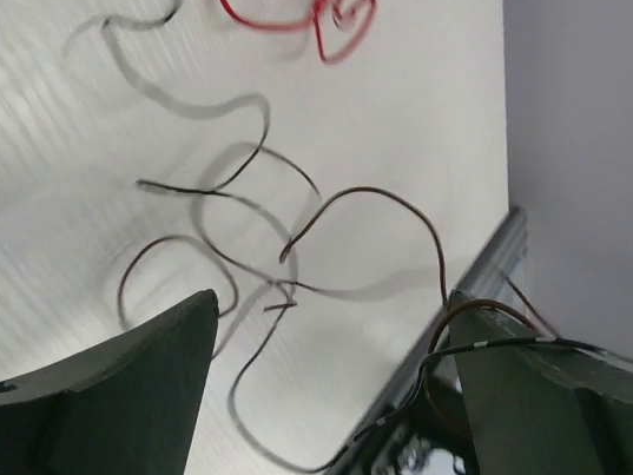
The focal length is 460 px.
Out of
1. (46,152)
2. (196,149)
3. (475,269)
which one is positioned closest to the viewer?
(46,152)

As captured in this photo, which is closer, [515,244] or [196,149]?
[196,149]

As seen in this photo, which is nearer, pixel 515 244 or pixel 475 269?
pixel 475 269

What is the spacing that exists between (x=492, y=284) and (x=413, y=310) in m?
0.204

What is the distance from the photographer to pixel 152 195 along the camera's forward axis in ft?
0.697

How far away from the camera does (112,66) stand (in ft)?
0.612

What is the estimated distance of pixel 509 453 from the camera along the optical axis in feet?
0.309

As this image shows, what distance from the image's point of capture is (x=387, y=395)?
43.6 cm

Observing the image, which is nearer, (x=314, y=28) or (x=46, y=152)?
(x=46, y=152)

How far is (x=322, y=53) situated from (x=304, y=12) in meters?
0.025

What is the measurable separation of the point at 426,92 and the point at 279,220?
178 millimetres

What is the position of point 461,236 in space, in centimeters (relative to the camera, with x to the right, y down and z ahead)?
(15.6, -0.1, 48.9)

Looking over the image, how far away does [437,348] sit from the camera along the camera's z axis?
1.659 feet

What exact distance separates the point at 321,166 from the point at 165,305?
0.127 meters

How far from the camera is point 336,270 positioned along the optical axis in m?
0.332

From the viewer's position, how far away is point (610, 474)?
59 mm

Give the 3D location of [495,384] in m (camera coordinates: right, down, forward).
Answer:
(0.041, 0.034, 0.103)

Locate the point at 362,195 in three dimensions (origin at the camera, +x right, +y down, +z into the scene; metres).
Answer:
(0.034, -0.030, 0.335)

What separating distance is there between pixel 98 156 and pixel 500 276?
1.791ft

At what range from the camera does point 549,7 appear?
0.465 meters

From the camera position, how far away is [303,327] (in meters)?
0.318

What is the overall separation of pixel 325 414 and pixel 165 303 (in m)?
0.191

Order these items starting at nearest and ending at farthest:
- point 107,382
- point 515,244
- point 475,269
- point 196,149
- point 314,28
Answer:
point 107,382 → point 196,149 → point 314,28 → point 475,269 → point 515,244
